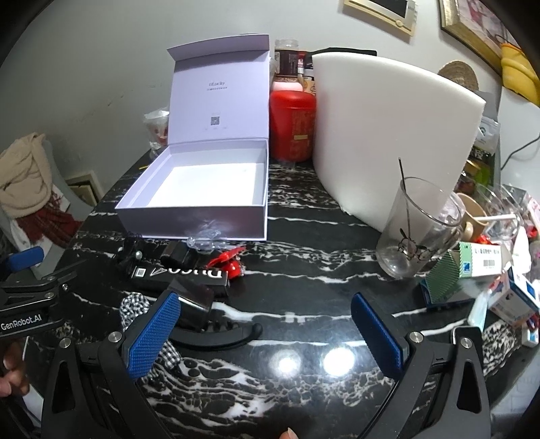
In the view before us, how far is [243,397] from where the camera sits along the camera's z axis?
0.16 m

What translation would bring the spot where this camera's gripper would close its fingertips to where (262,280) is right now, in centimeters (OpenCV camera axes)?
(-0.6, 2.8, 13.1)

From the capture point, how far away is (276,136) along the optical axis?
0.41m

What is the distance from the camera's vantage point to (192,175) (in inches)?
16.29

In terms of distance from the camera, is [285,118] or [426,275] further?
[285,118]

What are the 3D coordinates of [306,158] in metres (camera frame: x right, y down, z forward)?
(0.093, -0.167, 0.456)

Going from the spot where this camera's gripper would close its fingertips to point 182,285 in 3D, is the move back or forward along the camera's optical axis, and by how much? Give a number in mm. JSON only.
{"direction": "forward", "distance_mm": 73}

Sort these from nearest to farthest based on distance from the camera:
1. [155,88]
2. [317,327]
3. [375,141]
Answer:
[317,327] → [375,141] → [155,88]

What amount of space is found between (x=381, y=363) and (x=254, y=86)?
472mm

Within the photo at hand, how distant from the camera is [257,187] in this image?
384 millimetres

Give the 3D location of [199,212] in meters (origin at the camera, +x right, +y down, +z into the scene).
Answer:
(-0.086, -0.023, 0.260)

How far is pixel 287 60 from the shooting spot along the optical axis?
369mm

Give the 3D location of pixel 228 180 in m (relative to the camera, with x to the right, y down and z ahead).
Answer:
(-0.075, -0.099, 0.399)

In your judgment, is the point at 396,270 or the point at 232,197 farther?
the point at 232,197

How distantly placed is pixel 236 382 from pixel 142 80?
79.3 centimetres

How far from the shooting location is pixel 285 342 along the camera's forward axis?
20.5 centimetres

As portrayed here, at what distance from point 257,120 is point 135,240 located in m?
0.32

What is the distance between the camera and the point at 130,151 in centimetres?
64.5

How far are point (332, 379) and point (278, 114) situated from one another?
17.49 inches

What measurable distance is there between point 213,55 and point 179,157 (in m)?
0.26

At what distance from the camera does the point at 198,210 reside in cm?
25.8

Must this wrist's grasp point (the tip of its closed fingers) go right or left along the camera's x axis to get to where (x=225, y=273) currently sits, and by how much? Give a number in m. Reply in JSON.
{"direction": "left", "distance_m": 0.047}

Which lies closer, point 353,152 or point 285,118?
point 353,152

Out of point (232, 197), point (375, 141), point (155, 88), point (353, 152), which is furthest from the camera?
point (155, 88)

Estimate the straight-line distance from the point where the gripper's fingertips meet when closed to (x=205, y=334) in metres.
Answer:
0.11

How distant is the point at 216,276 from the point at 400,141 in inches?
10.99

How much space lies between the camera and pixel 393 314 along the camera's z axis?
220 mm
